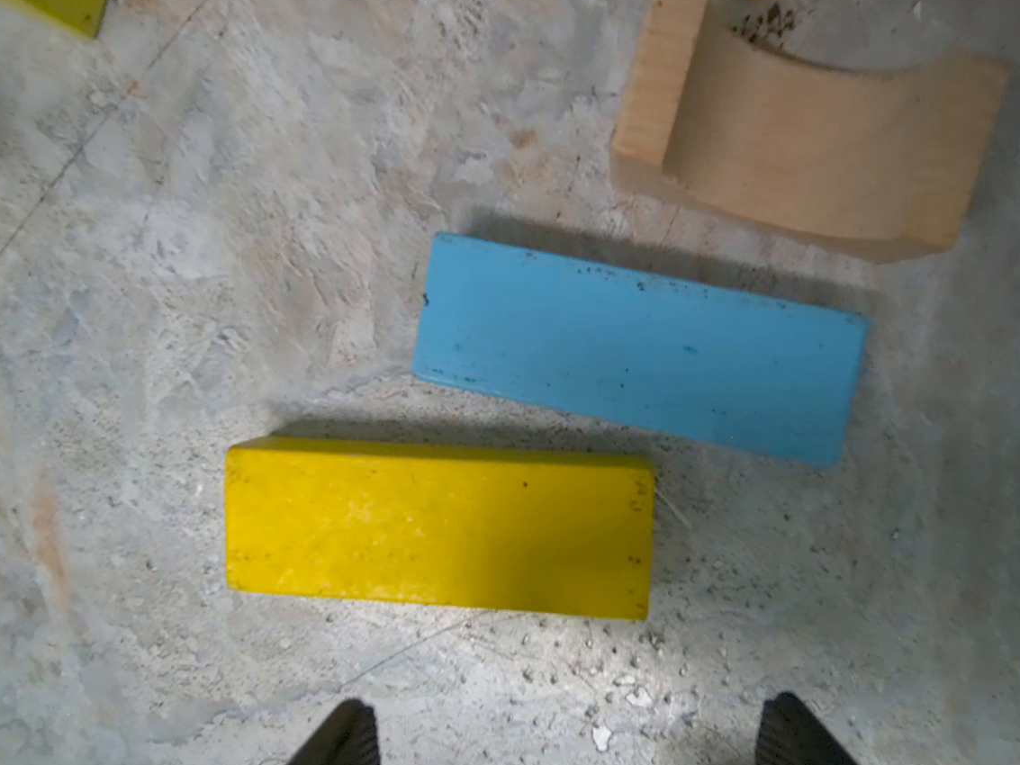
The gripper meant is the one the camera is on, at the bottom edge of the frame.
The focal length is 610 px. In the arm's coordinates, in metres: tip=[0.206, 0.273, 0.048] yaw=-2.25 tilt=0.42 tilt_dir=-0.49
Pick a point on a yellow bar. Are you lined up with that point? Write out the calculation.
Yellow bar: at (439, 529)
Where the gripper would land: (566, 607)
Gap right in the picture ≈ -0.026 m
Gap up in the picture ≈ 0.020 m
Picture right, in the arm's axes = (cos(yaw), sin(yaw)) = (cos(-2.25), sin(-2.25)) = (-0.628, -0.778)
Picture up, in the arm's axes = (-sin(yaw), cos(yaw)) = (0.778, -0.628)
Move = gap right × picture right + gap up × picture up = -0.026 × (-0.628, -0.778) + 0.020 × (0.778, -0.628) = (0.032, 0.008) m
Goal = tip + move = (0.206, 0.273) + (0.032, 0.008) = (0.238, 0.281) m
Distance to move = √(0.032² + 0.008²) = 0.033 m
Lined up (within 0.02 m)? 0.033 ≥ 0.02, so no
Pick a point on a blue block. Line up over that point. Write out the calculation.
Blue block: at (636, 350)
Where the gripper would land: (566, 607)
Gap right in the picture ≈ 0.014 m
Gap up in the picture ≈ 0.055 m
Picture right, in the arm's axes = (cos(yaw), sin(yaw)) = (cos(-2.25), sin(-2.25)) = (-0.628, -0.778)
Picture up, in the arm's axes = (-sin(yaw), cos(yaw)) = (0.778, -0.628)
Move = gap right × picture right + gap up × picture up = 0.014 × (-0.628, -0.778) + 0.055 × (0.778, -0.628) = (0.034, -0.045) m
Goal = tip + move = (0.206, 0.273) + (0.034, -0.045) = (0.240, 0.228) m
Distance to move = √(0.034² + (-0.045)²) = 0.056 m
Lined up before moving (within 0.02 m)? 0.056 ≥ 0.02, so no
